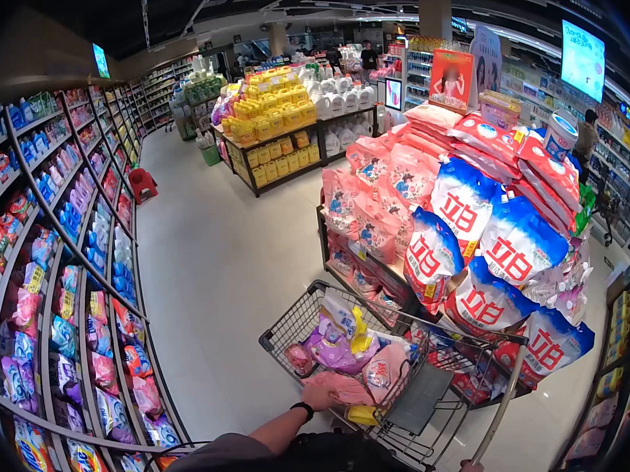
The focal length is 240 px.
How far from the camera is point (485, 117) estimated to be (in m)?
0.746

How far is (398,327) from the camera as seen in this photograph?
4.630ft

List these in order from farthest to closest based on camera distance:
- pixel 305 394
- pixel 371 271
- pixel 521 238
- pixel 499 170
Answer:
pixel 371 271 → pixel 499 170 → pixel 521 238 → pixel 305 394

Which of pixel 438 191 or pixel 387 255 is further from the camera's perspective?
pixel 387 255

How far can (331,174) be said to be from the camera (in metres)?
1.237

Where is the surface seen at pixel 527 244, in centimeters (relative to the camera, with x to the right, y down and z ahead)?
(79.4, 3.7, 64.2)

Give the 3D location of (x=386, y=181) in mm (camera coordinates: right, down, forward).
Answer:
(344, -261, 1103)

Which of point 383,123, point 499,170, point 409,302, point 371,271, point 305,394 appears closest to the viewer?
point 305,394

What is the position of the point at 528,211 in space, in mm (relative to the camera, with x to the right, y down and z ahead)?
(805, -88, 642)

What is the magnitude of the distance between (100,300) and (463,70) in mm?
2505

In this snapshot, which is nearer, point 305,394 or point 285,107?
point 305,394

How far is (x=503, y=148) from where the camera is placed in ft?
2.245

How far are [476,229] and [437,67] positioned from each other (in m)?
0.760

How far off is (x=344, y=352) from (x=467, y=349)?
0.655 metres

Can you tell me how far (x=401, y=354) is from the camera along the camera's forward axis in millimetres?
779

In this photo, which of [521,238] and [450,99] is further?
[450,99]

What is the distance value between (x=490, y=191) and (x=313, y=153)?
253.9 cm

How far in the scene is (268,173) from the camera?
104.53 inches

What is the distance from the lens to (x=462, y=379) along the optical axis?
3.363 feet

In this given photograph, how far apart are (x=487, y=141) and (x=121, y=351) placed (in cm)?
236.7

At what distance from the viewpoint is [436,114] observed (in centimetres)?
89.3

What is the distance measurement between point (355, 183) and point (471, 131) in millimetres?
607

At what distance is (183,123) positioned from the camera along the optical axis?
15.650 feet
